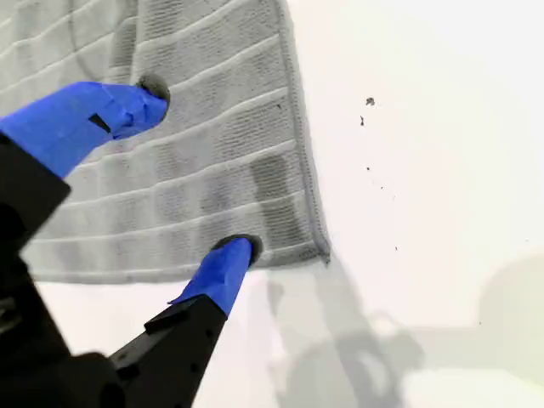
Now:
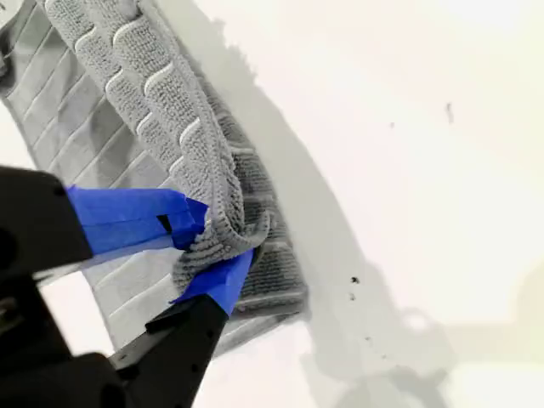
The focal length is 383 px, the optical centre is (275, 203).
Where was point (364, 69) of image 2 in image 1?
out of view
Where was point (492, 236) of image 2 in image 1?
out of view
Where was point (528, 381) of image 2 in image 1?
out of view
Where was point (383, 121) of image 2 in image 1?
out of view
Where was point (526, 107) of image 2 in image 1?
out of view
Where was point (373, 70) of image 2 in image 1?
out of view
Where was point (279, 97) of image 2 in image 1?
out of view
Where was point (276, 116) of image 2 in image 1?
out of view
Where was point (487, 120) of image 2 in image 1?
out of view
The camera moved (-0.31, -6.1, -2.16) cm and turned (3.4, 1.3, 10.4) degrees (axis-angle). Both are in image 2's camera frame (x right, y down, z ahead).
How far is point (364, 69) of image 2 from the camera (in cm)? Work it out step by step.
Same point in image 1: out of view, so can't triangulate
Estimated depth ~ 17.2 cm
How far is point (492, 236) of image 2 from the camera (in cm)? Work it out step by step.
Same point in image 1: out of view, so can't triangulate
Estimated depth ~ 15.4 cm
